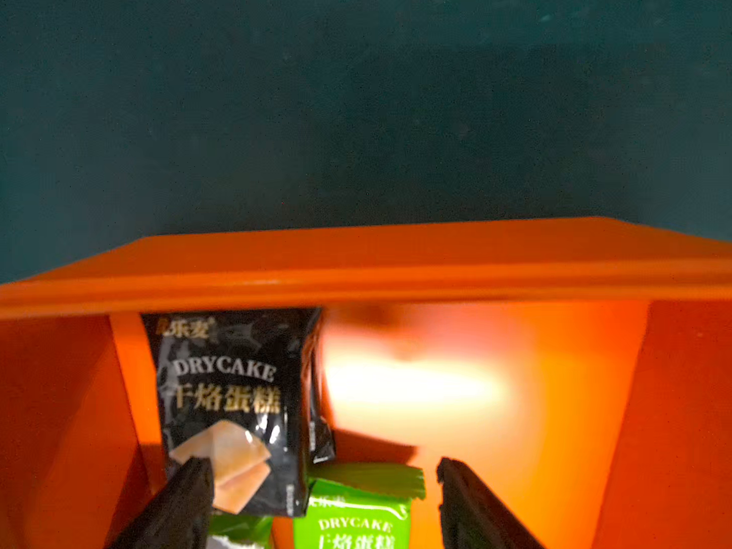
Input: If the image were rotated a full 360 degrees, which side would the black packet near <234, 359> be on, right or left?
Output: left
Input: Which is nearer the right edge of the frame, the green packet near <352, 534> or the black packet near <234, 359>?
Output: the green packet
